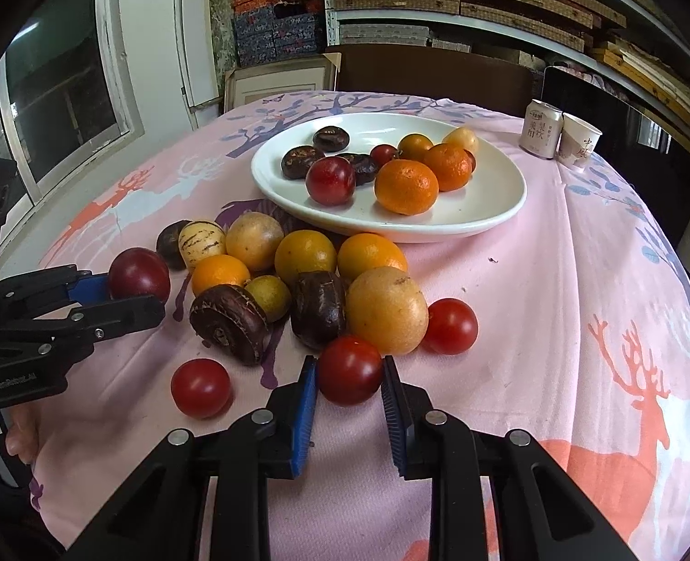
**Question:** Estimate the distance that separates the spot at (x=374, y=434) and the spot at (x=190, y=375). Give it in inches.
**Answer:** The distance is about 3.5 in.

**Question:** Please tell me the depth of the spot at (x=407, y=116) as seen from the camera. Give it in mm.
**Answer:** About 319 mm from the camera.

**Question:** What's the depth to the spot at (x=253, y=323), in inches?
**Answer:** Roughly 4.9 in from the viewpoint.

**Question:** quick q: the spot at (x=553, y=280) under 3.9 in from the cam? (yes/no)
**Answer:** no

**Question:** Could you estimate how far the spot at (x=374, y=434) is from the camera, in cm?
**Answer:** Approximately 11.2 cm.

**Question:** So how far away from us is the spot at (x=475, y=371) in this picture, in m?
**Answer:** 0.129 m, roughly.

